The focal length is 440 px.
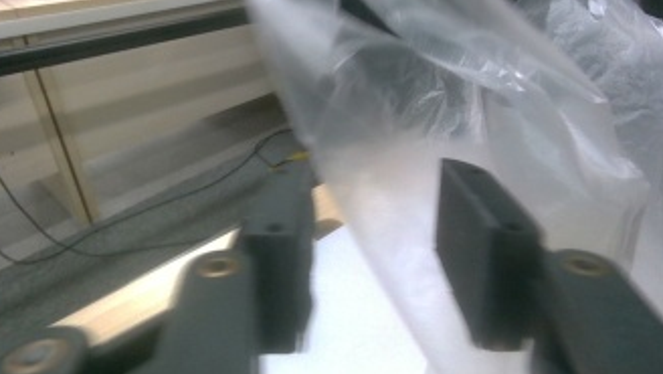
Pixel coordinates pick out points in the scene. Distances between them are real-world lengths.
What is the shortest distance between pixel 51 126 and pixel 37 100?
89 millimetres

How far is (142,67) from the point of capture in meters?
1.445

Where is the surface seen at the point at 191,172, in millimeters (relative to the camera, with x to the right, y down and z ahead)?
(-578, -60, 1809)

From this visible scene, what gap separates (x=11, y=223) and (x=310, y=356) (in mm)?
1530

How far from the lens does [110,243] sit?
146.4 centimetres

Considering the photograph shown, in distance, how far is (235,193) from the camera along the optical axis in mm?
1726

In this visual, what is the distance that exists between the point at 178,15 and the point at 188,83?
0.866 ft

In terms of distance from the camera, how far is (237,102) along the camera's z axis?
1.819m

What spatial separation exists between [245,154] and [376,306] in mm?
1571

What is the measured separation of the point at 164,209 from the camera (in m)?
1.622

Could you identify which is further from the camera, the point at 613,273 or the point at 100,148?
the point at 100,148

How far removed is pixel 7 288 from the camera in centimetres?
129.5

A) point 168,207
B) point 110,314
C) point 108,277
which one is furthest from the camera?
point 168,207

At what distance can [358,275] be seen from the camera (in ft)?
1.557

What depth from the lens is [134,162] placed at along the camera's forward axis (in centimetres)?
181.1

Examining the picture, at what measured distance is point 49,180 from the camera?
1.521 meters

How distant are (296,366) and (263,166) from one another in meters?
1.541

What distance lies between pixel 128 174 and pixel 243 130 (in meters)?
0.565

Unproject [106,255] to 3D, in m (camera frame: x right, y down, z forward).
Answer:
(-0.726, 0.220, 1.423)

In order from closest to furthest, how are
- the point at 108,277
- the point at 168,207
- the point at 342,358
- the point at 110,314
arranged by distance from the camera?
1. the point at 342,358
2. the point at 110,314
3. the point at 108,277
4. the point at 168,207

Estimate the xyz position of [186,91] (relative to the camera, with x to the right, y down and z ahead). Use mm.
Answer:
(-535, -353, 1613)

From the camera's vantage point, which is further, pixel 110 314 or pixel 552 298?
pixel 110 314

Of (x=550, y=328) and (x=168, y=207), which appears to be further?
(x=168, y=207)
